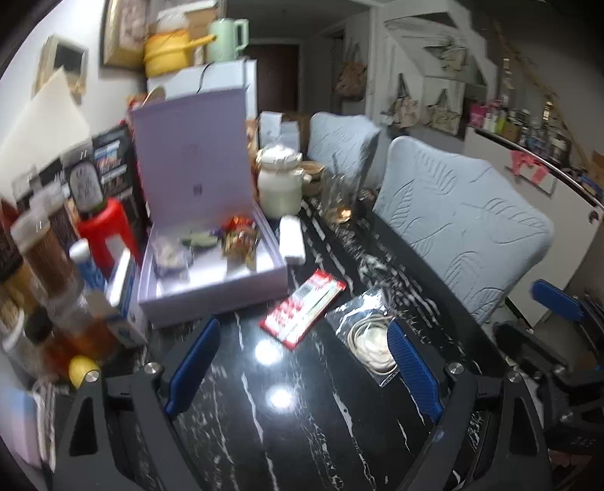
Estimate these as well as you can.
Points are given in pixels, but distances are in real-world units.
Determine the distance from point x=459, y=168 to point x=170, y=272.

63.0 centimeters

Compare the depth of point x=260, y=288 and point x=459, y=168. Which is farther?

point x=459, y=168

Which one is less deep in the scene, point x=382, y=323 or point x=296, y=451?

point x=296, y=451

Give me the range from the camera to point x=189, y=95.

31.1 centimeters

